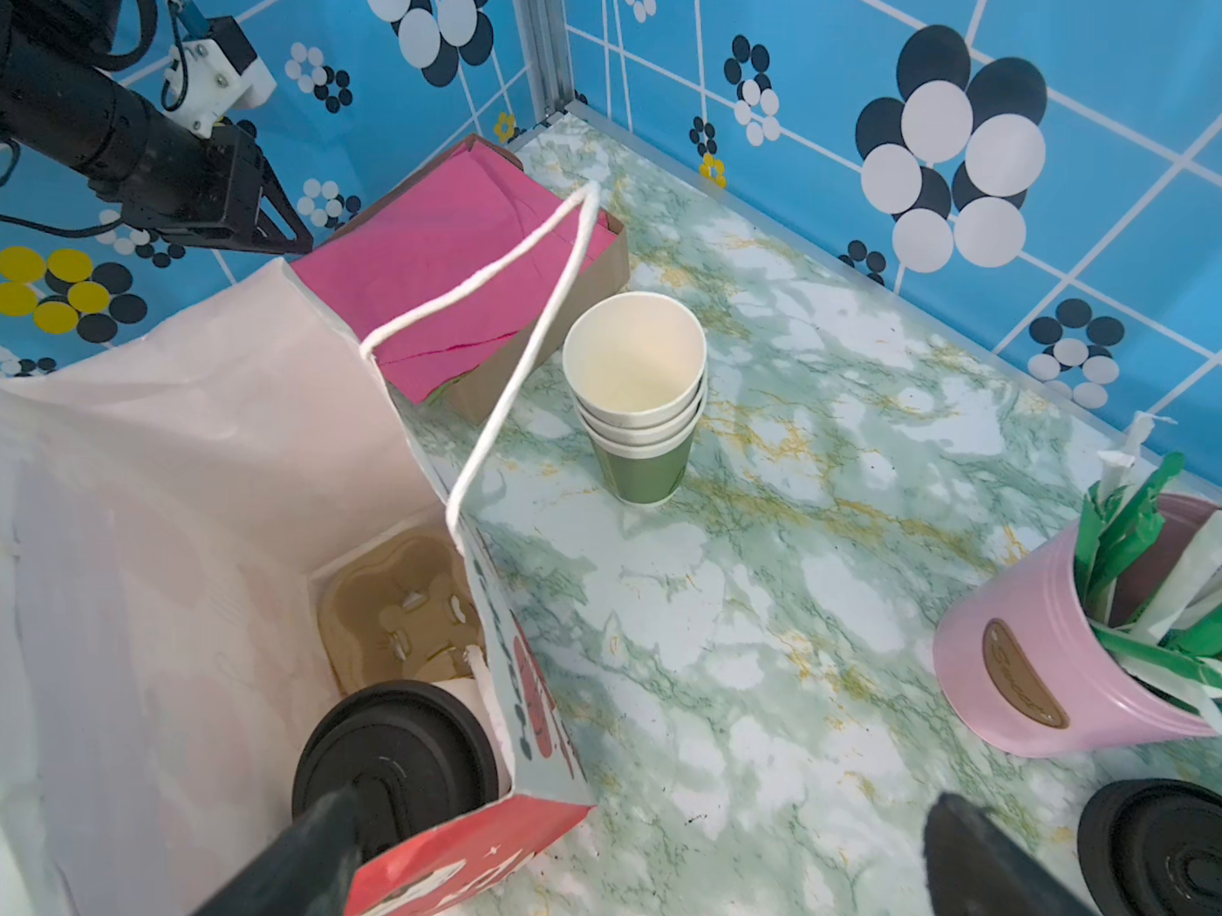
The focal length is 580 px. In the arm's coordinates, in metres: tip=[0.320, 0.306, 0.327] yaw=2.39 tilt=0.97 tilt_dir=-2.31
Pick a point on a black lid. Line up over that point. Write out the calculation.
Black lid: at (1181, 865)
Spot straight below the gripper: (631, 839)
Error right in the picture ≈ 0.296 m
Error up in the picture ≈ -0.011 m
Picture right, in the arm's axes = (cos(yaw), sin(yaw)) = (cos(2.39), sin(2.39)) = (-0.731, 0.683)
Picture up, in the arm's axes = (-sin(yaw), cos(yaw)) = (-0.683, -0.731)
Move = error right · picture right + error up · picture up = 0.296 · (-0.731, 0.683) + (-0.011) · (-0.683, -0.731) = (-0.209, 0.210) m
Target = tip + move = (0.320, 0.306) + (-0.209, 0.210) = (0.111, 0.516) m
Length of the move = √((-0.209)² + 0.210²) = 0.296 m
Lined up already (within 0.02 m)? 0.296 ≥ 0.02, so no
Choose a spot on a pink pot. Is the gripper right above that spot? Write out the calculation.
Pink pot: at (1036, 687)
Spot straight below the gripper: (631, 839)
Error right in the picture ≈ 0.210 m
Error up in the picture ≈ 0.066 m
Picture right, in the arm's axes = (cos(yaw), sin(yaw)) = (cos(2.39), sin(2.39)) = (-0.731, 0.683)
Picture up, in the arm's axes = (-sin(yaw), cos(yaw)) = (-0.683, -0.731)
Move = error right · picture right + error up · picture up = 0.210 · (-0.731, 0.683) + 0.066 · (-0.683, -0.731) = (-0.199, 0.095) m
Target = tip + move = (0.320, 0.306) + (-0.199, 0.095) = (0.121, 0.401) m
Length of the move = √((-0.199)² + 0.095²) = 0.221 m
Lined up (within 0.02 m)? 0.221 ≥ 0.02, so no
